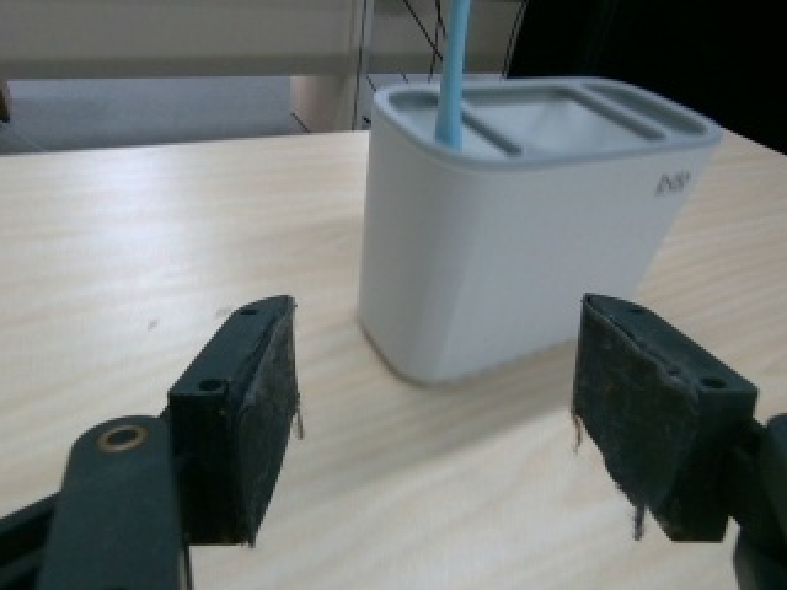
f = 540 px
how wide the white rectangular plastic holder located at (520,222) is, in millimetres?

Around 139 millimetres.

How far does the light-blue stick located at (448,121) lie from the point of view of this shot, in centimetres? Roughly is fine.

Around 20 centimetres.

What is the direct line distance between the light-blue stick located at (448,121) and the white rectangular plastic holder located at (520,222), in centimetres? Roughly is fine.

Around 5 centimetres.

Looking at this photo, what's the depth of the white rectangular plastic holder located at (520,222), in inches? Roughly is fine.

Around 8 inches.

